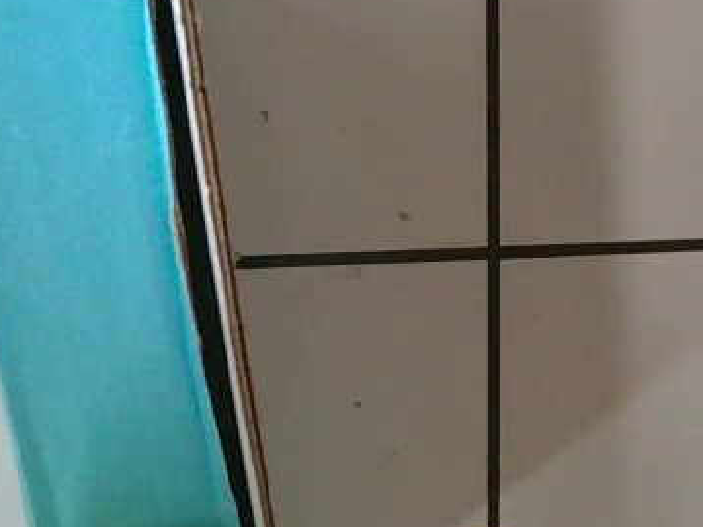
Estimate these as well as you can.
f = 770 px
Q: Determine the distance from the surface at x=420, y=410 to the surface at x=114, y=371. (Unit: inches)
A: Somewhere around 6.3 in.
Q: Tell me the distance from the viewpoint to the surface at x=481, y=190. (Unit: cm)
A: Its depth is about 23.7 cm.
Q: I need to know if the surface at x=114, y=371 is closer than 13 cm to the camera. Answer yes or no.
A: Yes.
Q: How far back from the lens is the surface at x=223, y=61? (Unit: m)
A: Around 0.217 m.
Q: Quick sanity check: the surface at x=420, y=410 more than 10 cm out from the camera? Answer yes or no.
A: Yes.
